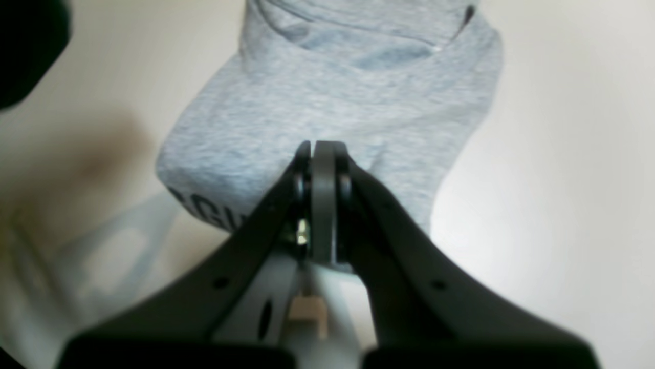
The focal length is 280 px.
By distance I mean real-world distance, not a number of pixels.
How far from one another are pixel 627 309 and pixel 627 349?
0.066 feet

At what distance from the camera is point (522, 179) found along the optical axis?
17.3 cm

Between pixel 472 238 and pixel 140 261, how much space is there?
0.730 ft

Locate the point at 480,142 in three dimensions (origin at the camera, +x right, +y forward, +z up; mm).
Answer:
(98, 181, 27)

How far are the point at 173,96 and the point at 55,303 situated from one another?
174 mm

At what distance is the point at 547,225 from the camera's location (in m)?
0.164

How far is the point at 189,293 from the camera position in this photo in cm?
5.4

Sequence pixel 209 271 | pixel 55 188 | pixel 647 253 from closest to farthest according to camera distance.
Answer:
pixel 209 271, pixel 647 253, pixel 55 188

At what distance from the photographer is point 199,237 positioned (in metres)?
0.195

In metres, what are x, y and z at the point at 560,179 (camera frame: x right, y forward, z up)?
(0.141, 0.169, 0.003)

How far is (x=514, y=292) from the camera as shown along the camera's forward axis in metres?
0.159

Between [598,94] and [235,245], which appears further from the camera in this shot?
[598,94]

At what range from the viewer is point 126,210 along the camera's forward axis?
0.684 feet

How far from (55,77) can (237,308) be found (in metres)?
0.319

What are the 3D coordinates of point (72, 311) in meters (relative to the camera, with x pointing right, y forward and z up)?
(-0.182, 0.196, -0.090)

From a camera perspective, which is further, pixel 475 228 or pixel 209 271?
pixel 475 228

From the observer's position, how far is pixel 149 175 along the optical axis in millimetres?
212

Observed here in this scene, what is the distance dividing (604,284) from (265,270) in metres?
0.193

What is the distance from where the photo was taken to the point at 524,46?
192 mm

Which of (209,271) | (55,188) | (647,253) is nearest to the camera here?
(209,271)

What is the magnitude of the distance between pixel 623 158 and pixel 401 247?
0.630 ft

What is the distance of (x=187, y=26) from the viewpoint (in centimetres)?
23.7

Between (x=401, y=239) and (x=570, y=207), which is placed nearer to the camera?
(x=401, y=239)
